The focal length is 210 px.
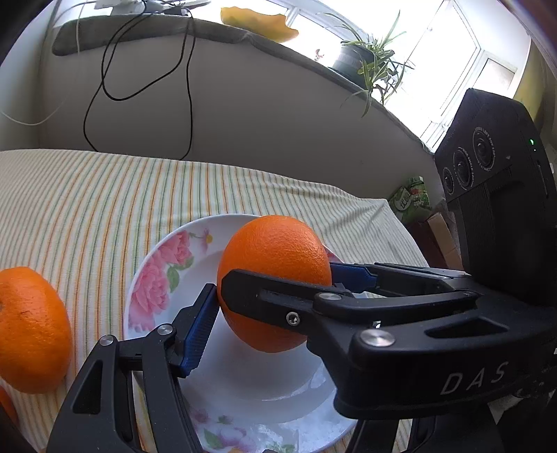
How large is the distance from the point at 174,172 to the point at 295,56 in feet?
1.124

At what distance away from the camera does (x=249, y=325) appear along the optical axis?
3.67 inches

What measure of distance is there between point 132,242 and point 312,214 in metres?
0.213

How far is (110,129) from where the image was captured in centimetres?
31.2

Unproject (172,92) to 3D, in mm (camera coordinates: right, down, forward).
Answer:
(-197, -269, 316)

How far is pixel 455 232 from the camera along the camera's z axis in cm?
86.1

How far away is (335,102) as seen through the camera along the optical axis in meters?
0.426

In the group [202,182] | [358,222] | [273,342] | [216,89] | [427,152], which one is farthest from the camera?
[427,152]

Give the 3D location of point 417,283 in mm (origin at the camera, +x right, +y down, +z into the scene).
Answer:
(77, 28, 94)

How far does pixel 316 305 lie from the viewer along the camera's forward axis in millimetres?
62

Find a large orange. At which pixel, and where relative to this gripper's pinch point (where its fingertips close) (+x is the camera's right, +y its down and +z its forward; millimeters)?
(275, 250), offset (1, -26, -33)

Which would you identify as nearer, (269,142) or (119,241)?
(119,241)

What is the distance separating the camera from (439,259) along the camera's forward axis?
608 mm

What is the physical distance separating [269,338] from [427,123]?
217.9 centimetres

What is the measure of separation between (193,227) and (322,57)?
1211 millimetres

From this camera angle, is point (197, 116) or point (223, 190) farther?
point (197, 116)

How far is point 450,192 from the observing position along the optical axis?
9.9 cm

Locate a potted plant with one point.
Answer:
(368,62)

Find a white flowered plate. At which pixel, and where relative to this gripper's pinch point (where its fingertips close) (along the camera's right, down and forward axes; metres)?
(157, 265), offset (-0.072, -0.014, -0.014)

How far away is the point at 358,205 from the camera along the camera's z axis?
34.5 cm
